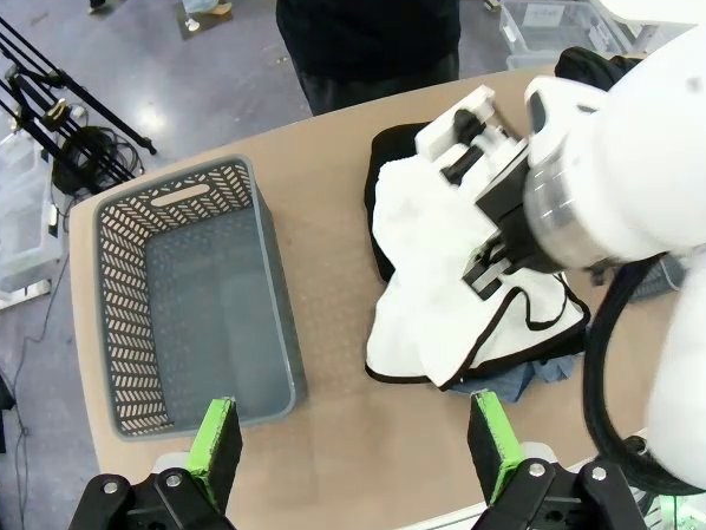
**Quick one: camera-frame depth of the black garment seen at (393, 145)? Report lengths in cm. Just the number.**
55.3

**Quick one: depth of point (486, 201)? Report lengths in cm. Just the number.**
28.5

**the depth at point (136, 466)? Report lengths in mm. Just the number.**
507

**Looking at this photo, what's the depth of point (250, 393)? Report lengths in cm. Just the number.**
52.2

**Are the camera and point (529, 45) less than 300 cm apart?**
yes

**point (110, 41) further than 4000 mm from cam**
no

